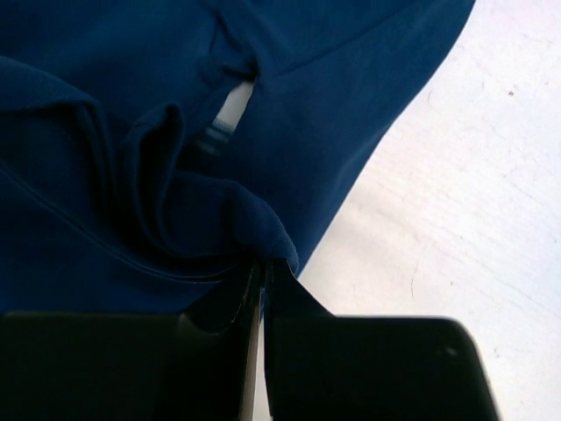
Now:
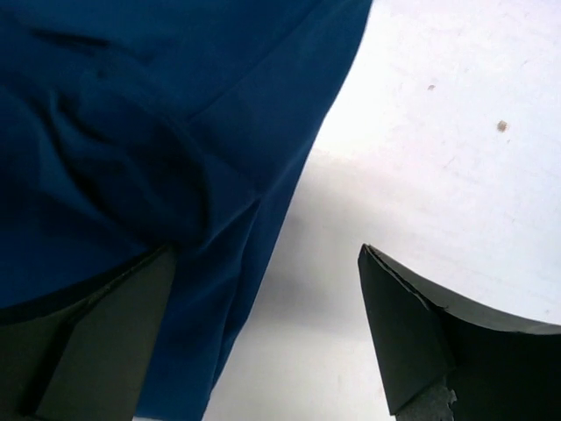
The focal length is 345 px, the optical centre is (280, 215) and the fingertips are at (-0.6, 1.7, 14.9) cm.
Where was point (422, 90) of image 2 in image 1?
[501, 94]
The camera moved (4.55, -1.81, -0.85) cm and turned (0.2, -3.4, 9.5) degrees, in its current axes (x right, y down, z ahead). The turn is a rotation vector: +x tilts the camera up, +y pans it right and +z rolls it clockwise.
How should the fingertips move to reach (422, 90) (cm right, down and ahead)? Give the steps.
Match in image 1: (501, 94)
Lens distortion: small
Corrected for the turn = (501, 94) rotated by (-0.2, 3.4, -9.5) degrees = (506, 53)
Shift in x = 506 - 422 = 84 px
Pixels from centre = 506 - 280 = 226 px
Depth = (focal length × move right - pixels from centre × move ahead) / shift = (345 × 4.55 - 226 × (-0.85)) / 84 = (1569.75 - (-192.1)) / 84 = 1761.85 / 84 = 21.0 cm
Right of the camera = (x - centre x) × depth / focal length = (422 - 280) × 21.0 / 345 = 8.6 cm
Down from the camera = (y - centre y) × depth / focal length = (90 - 215) × 21.0 / 345 = -7.6 cm
From the fingertips = (right, down, depth) - fingertips = (8.6, -7.6, 21.0) - (-0.6, 1.7, 14.9) = (9.2, -9.3, 6.1) cm
Is that point where the fingertips would close? no
